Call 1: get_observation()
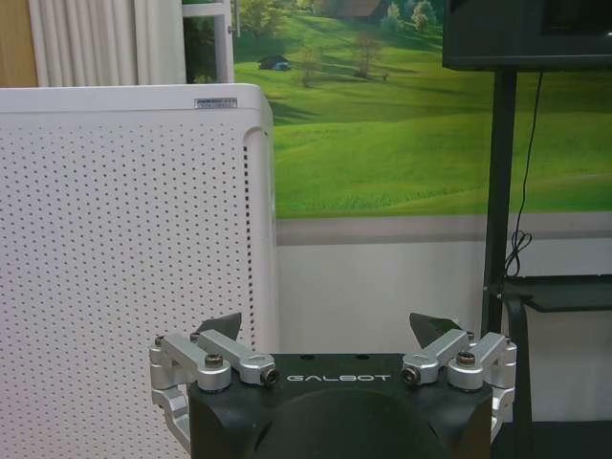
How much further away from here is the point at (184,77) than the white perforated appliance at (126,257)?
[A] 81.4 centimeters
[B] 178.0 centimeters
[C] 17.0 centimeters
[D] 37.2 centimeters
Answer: [D]
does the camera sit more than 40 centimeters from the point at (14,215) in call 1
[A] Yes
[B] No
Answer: [A]
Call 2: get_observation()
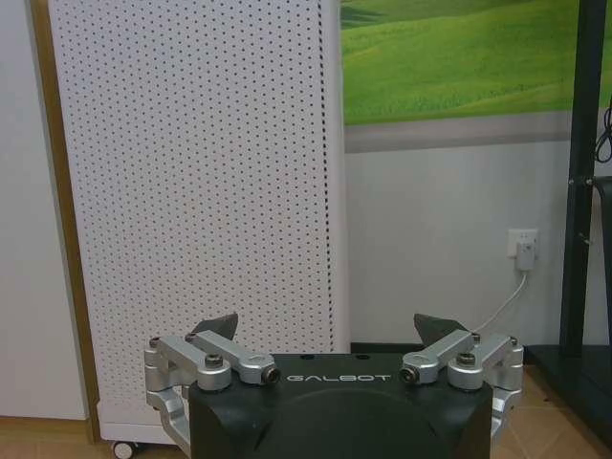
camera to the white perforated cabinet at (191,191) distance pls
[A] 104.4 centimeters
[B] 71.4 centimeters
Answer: [B]
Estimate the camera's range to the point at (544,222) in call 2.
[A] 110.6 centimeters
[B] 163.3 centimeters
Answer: [A]
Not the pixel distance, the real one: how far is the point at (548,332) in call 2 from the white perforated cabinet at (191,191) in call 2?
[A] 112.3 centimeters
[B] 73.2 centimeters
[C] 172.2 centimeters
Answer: [A]
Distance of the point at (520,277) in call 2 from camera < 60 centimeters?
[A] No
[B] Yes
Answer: [A]
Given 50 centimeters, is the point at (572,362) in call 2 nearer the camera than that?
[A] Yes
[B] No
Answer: [B]
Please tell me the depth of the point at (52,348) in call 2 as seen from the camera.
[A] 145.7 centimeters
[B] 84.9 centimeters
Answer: [B]
